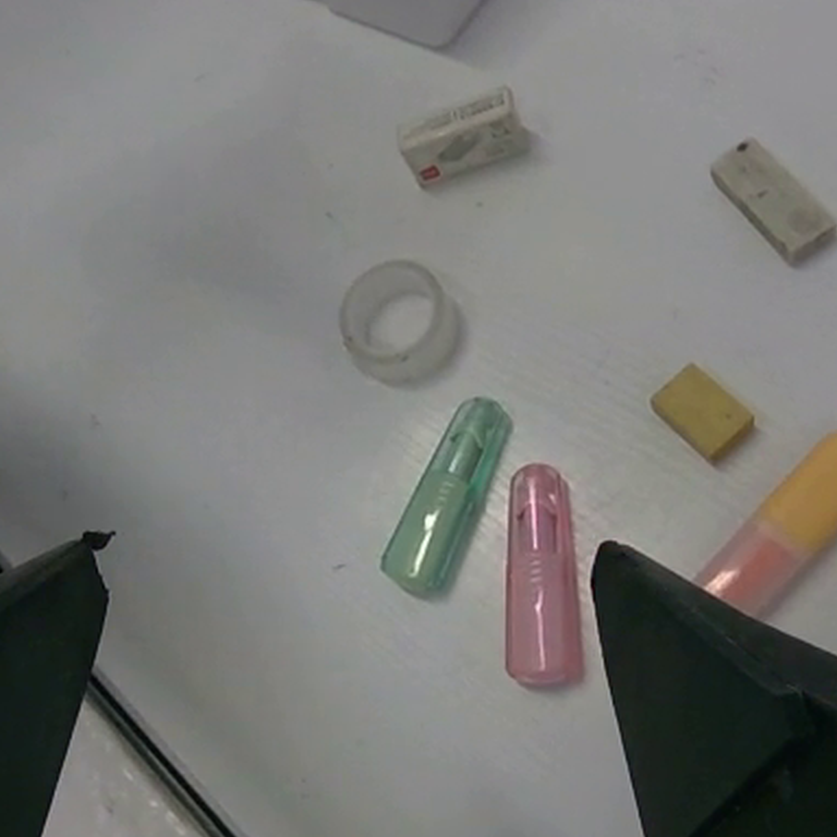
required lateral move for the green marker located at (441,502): Right.
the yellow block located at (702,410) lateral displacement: 126 millimeters right.
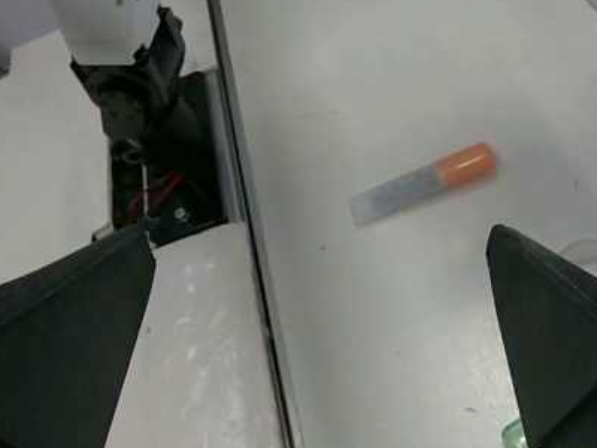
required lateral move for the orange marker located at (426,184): Right.
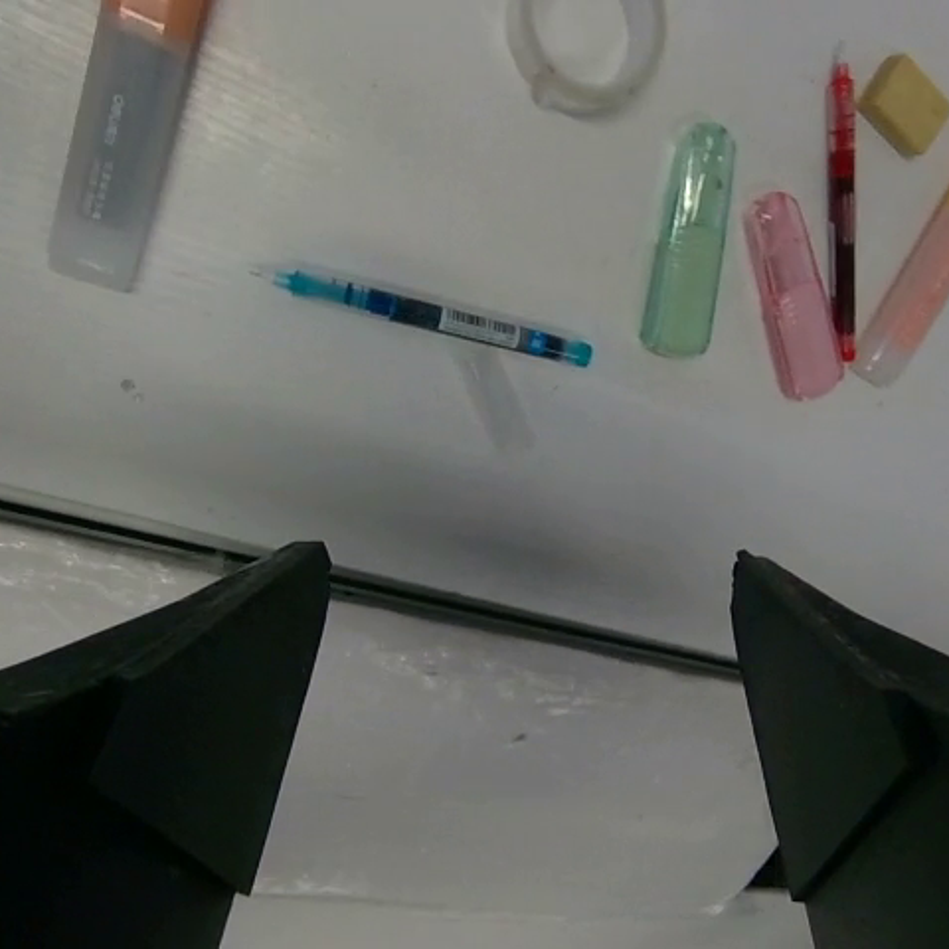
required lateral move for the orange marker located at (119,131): Left.
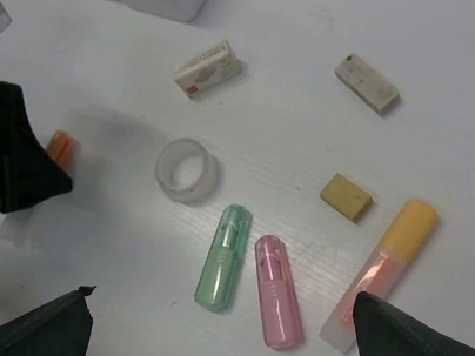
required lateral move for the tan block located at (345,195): Right.
